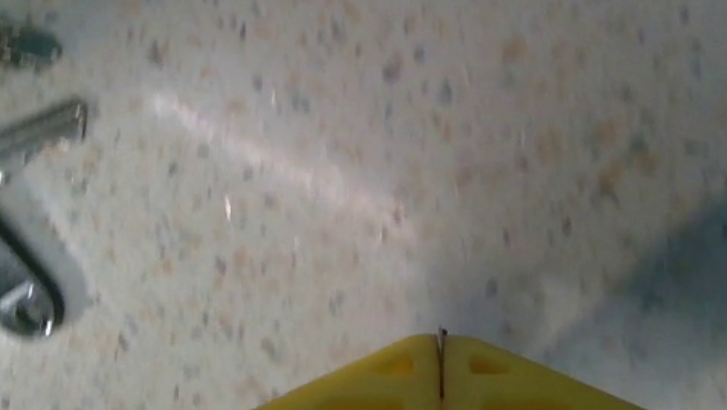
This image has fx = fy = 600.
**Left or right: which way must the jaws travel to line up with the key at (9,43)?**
left

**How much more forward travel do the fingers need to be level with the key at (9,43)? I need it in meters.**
0.045

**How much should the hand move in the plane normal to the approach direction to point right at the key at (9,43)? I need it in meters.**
left 0.085 and up 0.039

